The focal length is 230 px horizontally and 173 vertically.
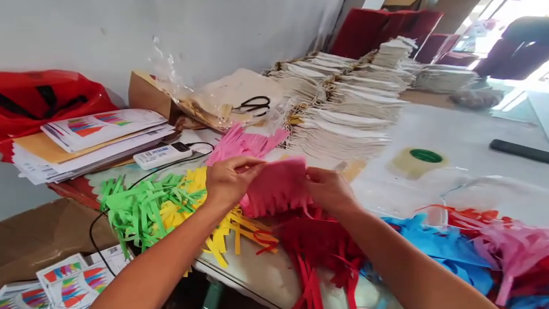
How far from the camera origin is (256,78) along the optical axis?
95.1 cm

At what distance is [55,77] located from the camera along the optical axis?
48.8 cm

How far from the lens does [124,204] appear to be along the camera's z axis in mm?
392

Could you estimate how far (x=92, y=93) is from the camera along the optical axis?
2.072 ft

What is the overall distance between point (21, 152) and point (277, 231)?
2.075ft

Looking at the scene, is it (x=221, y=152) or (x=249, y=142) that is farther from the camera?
(x=249, y=142)

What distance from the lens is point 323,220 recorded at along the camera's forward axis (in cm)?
42.1

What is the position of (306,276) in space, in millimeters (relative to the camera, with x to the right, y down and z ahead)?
(56, 261, 341)

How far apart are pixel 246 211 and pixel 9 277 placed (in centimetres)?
95.1

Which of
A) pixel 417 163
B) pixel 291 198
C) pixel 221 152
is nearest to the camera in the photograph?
pixel 291 198

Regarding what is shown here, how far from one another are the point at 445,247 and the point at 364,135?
373 millimetres

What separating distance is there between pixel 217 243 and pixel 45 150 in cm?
49.0

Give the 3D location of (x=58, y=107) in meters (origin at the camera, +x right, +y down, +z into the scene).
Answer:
(-0.551, -0.167, 0.533)

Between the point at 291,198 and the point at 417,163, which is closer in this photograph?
the point at 291,198

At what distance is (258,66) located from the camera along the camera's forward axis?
61.20 inches

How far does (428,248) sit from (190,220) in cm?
40.6

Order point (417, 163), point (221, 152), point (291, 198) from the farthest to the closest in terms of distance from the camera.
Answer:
1. point (417, 163)
2. point (221, 152)
3. point (291, 198)

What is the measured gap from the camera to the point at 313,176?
422mm

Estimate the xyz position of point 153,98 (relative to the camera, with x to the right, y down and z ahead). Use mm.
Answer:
(-336, -201, 633)

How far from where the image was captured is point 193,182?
49.8cm

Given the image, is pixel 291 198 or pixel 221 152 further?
pixel 221 152

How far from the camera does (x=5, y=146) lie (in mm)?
441

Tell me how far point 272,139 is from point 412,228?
454 mm
